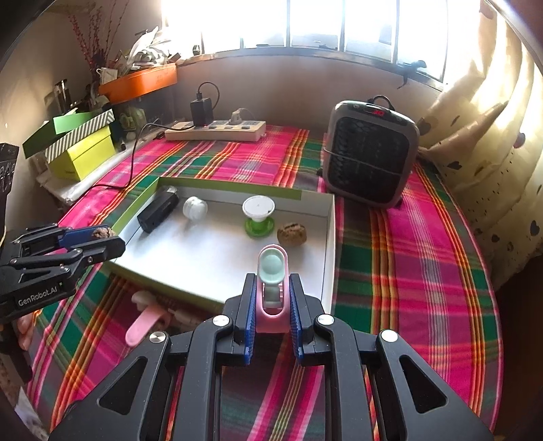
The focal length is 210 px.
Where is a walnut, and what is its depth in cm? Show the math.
Position in the image: (293, 234)
Endpoints: (277, 234), (306, 234)
Apparent size = 306 - 277 = 29 px
Real size ≈ 2.9 cm
Depth = focal length · real size / apparent size = 210 · 2.9 / 29 = 21.0 cm
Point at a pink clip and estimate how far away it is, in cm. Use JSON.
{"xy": [153, 313], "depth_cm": 14.6}
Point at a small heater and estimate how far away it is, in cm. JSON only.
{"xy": [372, 143], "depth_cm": 21.0}
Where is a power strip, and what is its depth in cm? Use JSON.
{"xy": [219, 130], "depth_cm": 41.9}
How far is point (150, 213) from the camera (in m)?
0.23
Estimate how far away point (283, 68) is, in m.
0.43
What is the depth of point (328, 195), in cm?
22.8
